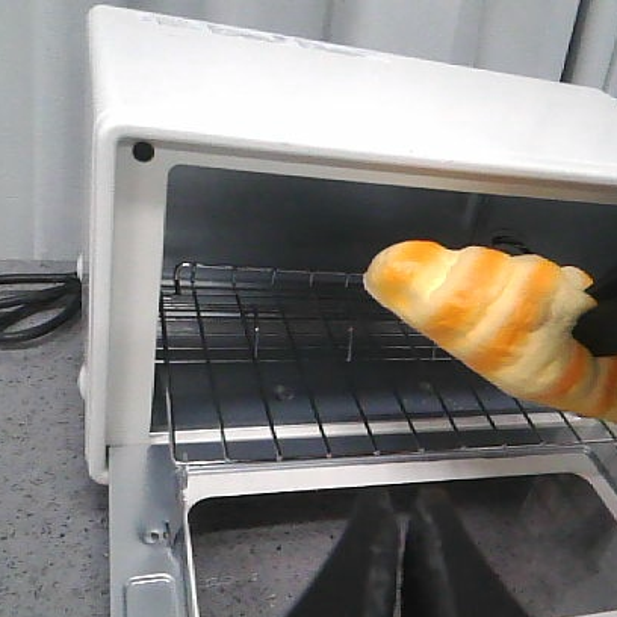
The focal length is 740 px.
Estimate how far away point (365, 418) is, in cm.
42.8
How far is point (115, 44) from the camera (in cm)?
35.9
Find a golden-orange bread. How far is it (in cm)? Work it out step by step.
Position in the image: (501, 310)
Opposite edges: (499, 386), (538, 258)
Size in pixels = sqrt((538 - 499)^2 + (386 - 258)^2) = 134 px
Physical size: about 5.7 cm
Depth = focal length * physical size / size in pixels = 740 * 5.7 / 134 = 31.5 cm
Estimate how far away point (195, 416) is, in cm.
39.4
